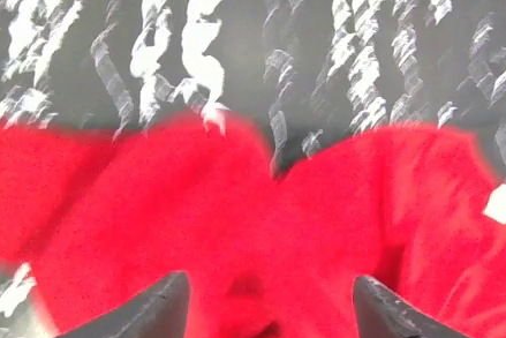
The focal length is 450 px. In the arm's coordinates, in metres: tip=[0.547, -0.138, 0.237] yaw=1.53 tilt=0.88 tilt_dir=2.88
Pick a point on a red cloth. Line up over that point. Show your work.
Red cloth: pixel (105, 215)
Where the gripper would land: (204, 247)
Offset right in the picture ≈ -0.074 m
Offset up in the picture ≈ 0.023 m
Picture right, in the arm's axes = (cos(yaw), sin(yaw)) = (cos(1.53), sin(1.53)) = (0.041, 0.999)
Picture up, in the arm's axes = (-sin(yaw), cos(yaw)) = (-0.999, 0.041)
Move = offset right × picture right + offset up × picture up = -0.074 × (0.041, 0.999) + 0.023 × (-0.999, 0.041) = (-0.026, -0.073) m
New position = tip + move = (0.547, -0.138) + (-0.026, -0.073) = (0.521, -0.211) m
Distance to move = √((-0.026)² + (-0.073)²) = 0.077 m
Lined up to begin with (within 0.02 m)? 0.077 ≥ 0.02, so no
